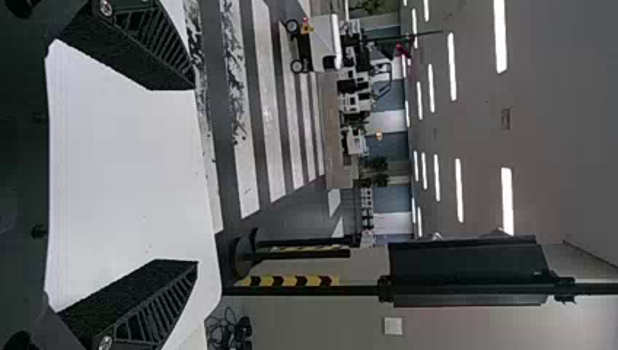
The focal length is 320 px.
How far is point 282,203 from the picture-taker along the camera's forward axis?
146.86 inches

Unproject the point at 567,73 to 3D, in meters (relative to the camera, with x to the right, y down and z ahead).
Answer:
(2.069, -0.816, 2.559)

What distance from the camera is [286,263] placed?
2.92 meters

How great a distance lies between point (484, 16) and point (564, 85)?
220.1cm

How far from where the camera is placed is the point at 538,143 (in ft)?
10.08

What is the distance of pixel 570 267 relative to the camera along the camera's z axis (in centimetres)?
222.1

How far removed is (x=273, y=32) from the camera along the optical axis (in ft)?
12.61

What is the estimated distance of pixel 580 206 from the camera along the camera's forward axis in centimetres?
249.5

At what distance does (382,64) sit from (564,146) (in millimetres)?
9428

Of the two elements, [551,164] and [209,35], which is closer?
[209,35]

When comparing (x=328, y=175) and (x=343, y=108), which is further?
(x=343, y=108)

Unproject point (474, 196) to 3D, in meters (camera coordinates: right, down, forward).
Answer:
(2.671, 0.375, 5.250)

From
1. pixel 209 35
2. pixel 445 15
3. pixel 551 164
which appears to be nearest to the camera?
pixel 209 35

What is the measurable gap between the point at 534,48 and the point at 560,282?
258.9 centimetres

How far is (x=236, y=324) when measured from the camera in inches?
93.33

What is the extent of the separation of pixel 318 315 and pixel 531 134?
9.061ft

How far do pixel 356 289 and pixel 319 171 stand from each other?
4693 millimetres

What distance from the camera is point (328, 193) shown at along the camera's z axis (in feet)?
23.27

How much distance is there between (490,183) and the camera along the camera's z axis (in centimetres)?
447.7

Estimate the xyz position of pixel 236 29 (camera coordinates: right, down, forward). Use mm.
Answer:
(-689, -1285, 2816)

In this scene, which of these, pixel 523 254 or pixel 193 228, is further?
pixel 523 254

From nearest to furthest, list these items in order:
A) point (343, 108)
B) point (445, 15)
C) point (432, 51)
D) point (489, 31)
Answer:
point (489, 31)
point (445, 15)
point (432, 51)
point (343, 108)

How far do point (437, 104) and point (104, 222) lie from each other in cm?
816.0
